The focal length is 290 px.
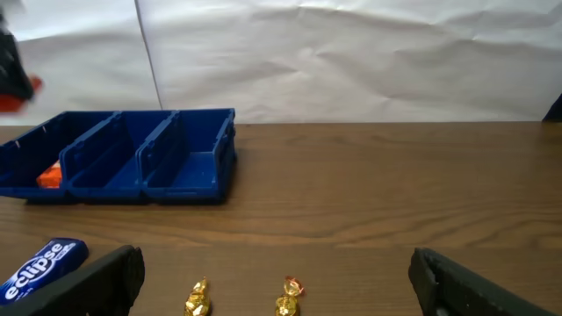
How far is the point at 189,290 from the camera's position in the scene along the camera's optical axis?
27.4 cm

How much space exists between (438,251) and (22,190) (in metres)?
0.513

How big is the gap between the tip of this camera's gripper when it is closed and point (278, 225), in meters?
0.251

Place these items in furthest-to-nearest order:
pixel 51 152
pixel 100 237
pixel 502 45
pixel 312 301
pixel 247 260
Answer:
pixel 502 45
pixel 51 152
pixel 100 237
pixel 247 260
pixel 312 301

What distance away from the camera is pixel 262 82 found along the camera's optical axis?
0.561 metres

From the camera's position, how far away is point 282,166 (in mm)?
462

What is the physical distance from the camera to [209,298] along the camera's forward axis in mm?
263

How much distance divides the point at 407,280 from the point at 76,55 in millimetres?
666

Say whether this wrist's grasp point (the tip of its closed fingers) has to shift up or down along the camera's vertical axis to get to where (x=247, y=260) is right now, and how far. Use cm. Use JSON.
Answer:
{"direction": "down", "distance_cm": 7.4}

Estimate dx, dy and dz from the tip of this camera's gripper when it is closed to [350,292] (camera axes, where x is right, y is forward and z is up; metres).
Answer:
(0.066, 0.166, -0.092)

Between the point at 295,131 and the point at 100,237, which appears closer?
the point at 100,237

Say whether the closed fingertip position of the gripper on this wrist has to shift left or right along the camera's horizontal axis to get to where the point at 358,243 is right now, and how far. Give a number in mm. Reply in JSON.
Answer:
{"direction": "right", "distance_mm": 87}

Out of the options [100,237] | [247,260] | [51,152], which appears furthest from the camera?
[51,152]

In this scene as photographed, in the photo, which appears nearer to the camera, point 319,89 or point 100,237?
point 100,237

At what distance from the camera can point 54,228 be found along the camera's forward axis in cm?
35.4

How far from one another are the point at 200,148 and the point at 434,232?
36.9 cm

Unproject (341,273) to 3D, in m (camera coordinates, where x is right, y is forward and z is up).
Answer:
(0.061, 0.284, -0.112)

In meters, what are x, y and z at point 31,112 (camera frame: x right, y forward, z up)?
(-0.542, 0.623, 0.105)

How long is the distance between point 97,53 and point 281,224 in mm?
493

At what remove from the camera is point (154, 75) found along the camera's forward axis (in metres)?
0.562

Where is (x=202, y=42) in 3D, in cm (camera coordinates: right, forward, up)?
(-14.2, 52.8, 21.8)

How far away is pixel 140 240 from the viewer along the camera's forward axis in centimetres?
33.1

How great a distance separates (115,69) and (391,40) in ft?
1.721

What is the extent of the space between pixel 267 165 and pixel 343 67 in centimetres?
24.2

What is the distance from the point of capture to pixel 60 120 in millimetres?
460

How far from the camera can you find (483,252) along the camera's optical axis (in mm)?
301
